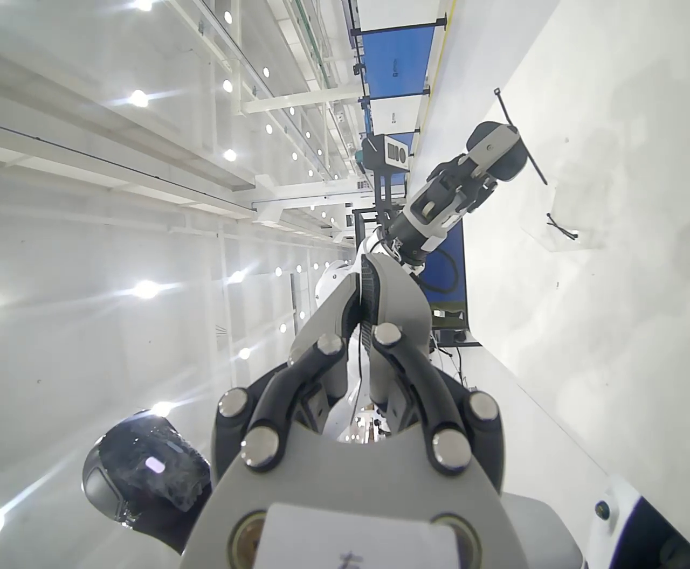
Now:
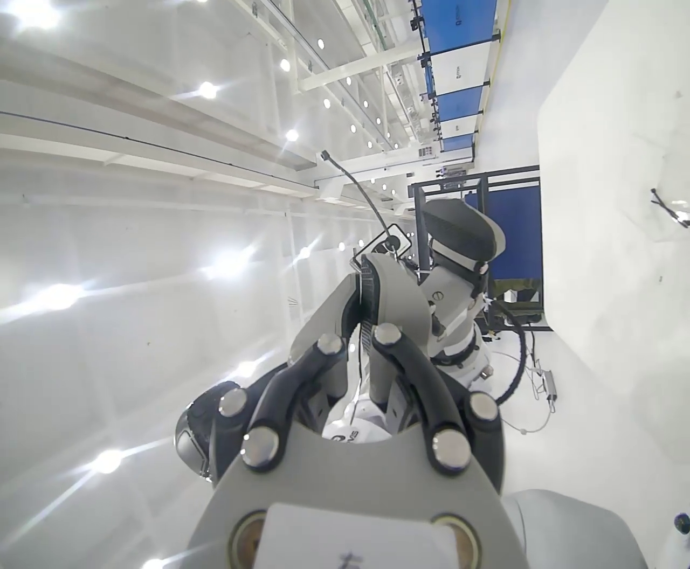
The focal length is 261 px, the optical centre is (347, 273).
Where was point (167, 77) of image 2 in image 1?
[94, 79]
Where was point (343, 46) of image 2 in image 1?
[288, 78]
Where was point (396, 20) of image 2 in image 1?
[340, 63]
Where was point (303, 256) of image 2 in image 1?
[236, 280]
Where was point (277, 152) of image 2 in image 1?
[212, 170]
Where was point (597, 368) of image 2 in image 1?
[515, 370]
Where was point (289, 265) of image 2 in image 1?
[219, 290]
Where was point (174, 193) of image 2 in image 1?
[87, 203]
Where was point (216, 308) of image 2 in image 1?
[130, 337]
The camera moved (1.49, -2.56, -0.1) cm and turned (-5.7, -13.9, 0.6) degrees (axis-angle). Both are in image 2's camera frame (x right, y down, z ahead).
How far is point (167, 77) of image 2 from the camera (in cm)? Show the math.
Same point in image 1: (94, 79)
Lens distortion: too large to triangulate
Depth by eye ≈ 255.5 cm
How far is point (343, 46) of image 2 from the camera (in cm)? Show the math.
Same point in image 1: (288, 78)
Lens distortion: too large to triangulate
Depth by eye ≈ 470.2 cm
